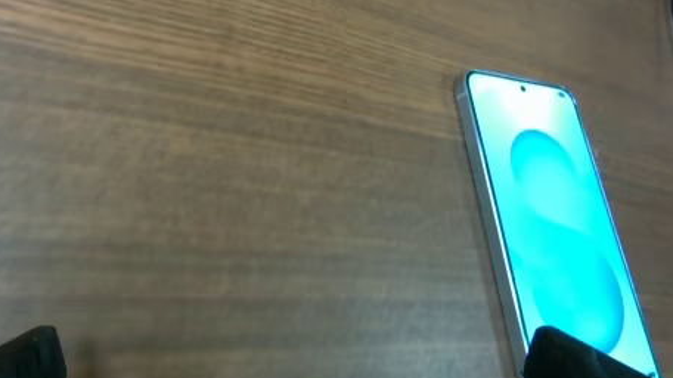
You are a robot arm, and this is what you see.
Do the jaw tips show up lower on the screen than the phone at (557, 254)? Yes.
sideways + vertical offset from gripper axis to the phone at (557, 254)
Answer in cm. Move the gripper 10.2 cm to the right and 3.6 cm down.
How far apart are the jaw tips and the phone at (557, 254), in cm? That's about 13.8 cm.
